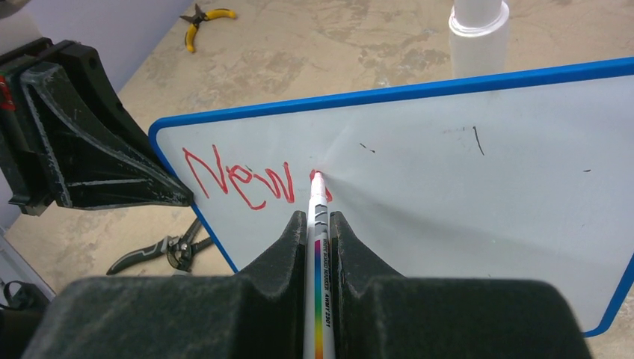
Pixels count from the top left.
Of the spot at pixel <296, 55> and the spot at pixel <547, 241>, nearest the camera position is the spot at pixel <547, 241>.
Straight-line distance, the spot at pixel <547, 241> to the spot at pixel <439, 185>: 2.9 inches.
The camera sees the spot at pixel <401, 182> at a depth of 7.5 inches.
